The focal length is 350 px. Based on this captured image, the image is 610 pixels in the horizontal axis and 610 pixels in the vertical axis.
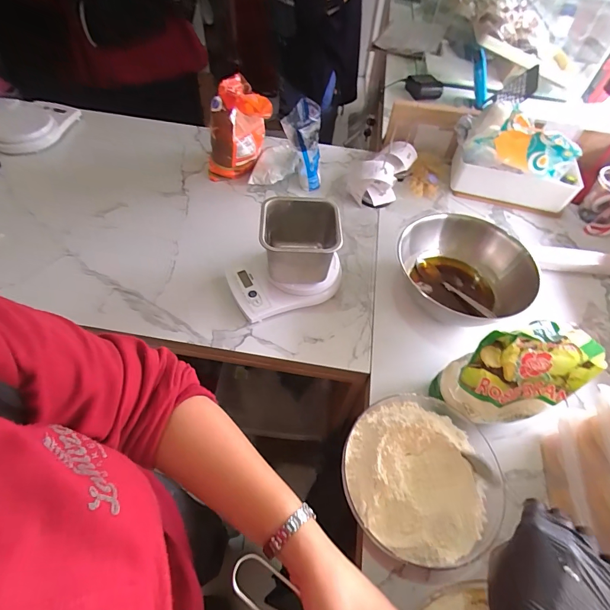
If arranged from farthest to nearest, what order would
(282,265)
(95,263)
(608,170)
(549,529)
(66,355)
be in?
(608,170), (95,263), (282,265), (549,529), (66,355)

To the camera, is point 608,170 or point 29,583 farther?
point 608,170

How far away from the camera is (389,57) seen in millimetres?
1071

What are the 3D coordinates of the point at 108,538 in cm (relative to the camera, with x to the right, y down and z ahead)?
(-11.3, 13.4, 20.3)

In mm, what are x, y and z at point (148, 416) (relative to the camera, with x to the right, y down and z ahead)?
(-139, 99, 313)

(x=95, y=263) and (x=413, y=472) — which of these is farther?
(x=95, y=263)

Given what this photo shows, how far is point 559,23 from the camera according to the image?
5.314 feet

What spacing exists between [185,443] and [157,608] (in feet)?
0.378

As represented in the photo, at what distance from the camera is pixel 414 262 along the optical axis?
0.632 meters

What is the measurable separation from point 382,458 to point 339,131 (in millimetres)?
1214

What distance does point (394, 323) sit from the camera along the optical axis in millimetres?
592

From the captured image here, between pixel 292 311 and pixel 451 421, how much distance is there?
0.932 feet

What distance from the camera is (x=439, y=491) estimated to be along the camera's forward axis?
422mm

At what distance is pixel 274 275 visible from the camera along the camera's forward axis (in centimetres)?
55.9

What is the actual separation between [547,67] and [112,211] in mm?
1176

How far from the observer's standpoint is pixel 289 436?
0.862 metres

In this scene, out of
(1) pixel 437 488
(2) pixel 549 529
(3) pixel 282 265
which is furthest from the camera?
(3) pixel 282 265

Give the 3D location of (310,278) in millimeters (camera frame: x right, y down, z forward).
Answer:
(8, -43, 562)

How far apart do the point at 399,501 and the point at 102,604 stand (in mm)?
306

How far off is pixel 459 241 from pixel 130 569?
58.9cm

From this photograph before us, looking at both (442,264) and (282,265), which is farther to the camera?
(442,264)

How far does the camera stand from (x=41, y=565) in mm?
174

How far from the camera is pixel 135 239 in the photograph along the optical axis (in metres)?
0.650
